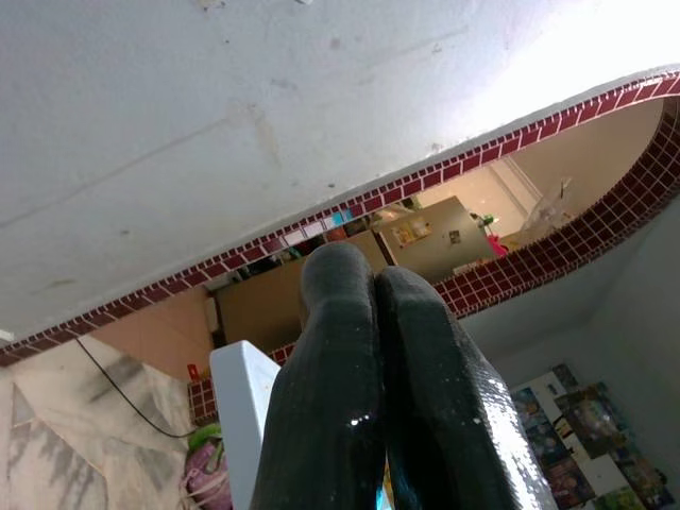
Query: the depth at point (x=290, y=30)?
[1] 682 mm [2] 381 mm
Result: [1]
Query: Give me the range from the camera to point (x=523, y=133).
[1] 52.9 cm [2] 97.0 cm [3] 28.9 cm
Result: [2]
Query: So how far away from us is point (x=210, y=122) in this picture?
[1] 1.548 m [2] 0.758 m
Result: [2]
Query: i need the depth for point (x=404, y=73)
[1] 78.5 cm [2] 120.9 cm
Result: [1]
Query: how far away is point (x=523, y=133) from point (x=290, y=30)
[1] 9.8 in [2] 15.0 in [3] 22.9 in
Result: [3]
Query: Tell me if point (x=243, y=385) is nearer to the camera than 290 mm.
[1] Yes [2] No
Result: [2]
